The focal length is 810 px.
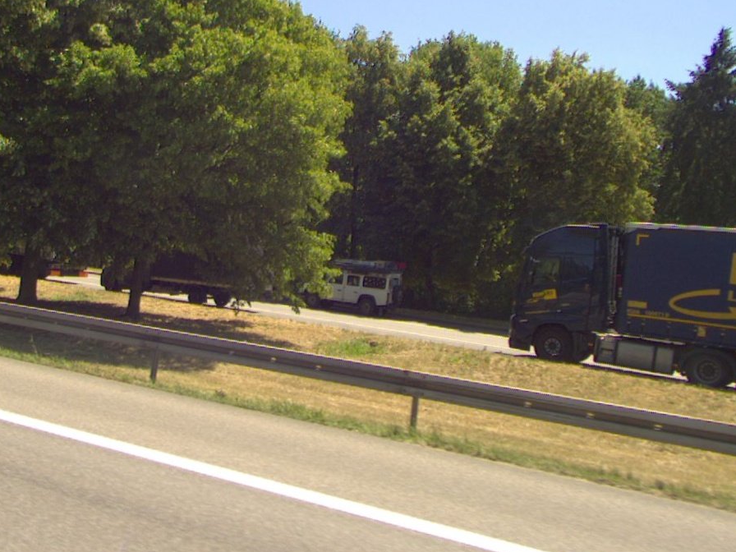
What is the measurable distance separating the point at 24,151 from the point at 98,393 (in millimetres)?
12073

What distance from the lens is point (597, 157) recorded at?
38015mm

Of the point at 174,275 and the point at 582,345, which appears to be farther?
the point at 174,275

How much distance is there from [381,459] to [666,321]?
52.7 feet

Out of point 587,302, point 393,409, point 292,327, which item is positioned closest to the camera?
point 393,409

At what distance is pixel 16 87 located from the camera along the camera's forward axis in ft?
61.8

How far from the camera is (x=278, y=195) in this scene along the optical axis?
69.3 ft

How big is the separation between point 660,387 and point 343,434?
12.5m

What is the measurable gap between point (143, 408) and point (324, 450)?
7.63ft

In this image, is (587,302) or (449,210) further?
(449,210)

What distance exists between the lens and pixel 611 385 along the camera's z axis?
65.5 feet

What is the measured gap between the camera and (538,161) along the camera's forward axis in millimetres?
38608

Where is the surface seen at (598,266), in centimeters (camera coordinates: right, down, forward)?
(611, -22, 2353)

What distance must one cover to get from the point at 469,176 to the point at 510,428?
101 feet

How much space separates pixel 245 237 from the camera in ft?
75.4

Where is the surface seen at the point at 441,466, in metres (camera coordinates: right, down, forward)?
(0.71, 1.86, 8.43)

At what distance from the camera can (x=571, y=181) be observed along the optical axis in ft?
123

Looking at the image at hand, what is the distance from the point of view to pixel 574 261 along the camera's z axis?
78.2ft

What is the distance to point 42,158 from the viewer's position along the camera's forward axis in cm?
2168

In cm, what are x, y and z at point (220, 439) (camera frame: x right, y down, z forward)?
(-147, 158, 798)

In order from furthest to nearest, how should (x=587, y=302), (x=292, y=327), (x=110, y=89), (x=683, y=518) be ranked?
(x=292, y=327) > (x=587, y=302) > (x=110, y=89) > (x=683, y=518)

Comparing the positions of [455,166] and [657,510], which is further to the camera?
[455,166]

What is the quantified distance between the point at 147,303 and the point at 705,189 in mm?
55450
